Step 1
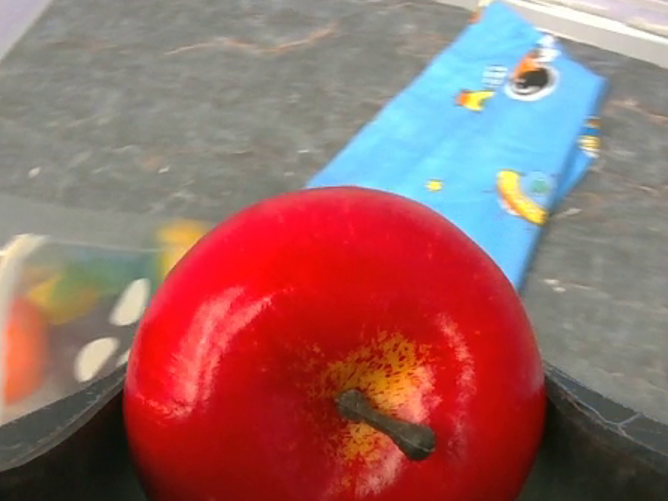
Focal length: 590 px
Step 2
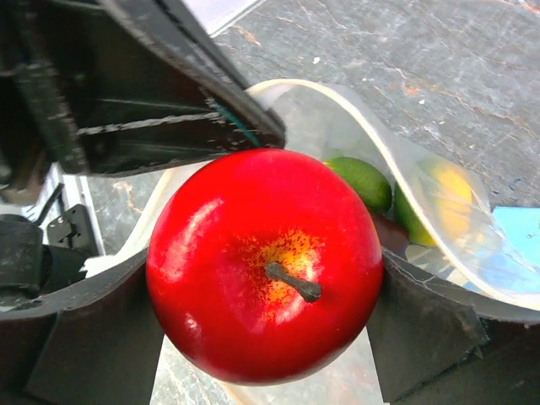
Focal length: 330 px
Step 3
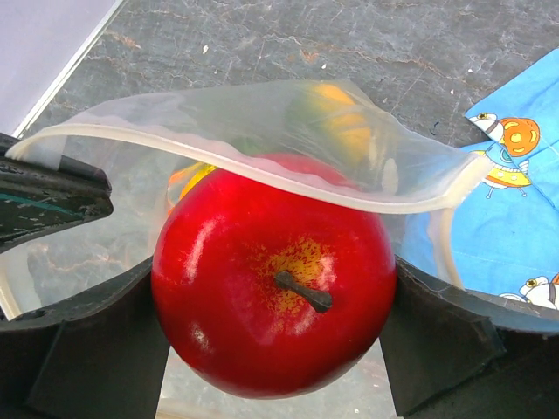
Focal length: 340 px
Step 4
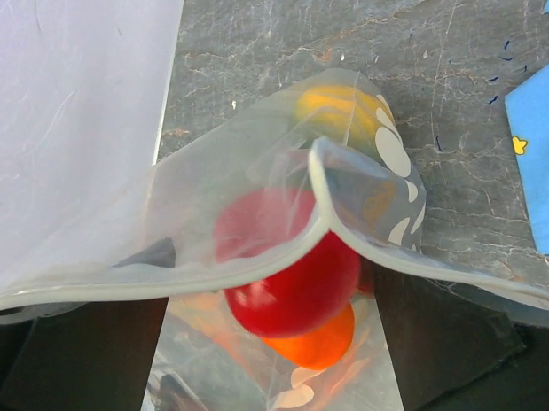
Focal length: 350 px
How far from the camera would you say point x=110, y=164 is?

54.9 cm

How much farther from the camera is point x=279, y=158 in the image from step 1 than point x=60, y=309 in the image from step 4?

44.6 cm

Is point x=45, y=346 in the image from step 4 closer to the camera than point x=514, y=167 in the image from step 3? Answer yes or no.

yes

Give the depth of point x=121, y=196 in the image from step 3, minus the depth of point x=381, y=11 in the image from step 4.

11.5 cm

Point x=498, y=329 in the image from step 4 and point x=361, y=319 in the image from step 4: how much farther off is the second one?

22.7 cm

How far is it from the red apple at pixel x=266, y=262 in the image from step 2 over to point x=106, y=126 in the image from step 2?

7.3 cm

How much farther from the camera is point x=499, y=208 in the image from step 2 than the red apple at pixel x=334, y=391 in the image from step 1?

21.1 cm

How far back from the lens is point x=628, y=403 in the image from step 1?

37.4 cm

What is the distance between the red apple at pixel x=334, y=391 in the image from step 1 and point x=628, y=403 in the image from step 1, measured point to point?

35.0 cm

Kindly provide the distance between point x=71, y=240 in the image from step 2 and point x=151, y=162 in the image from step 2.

41.1 cm

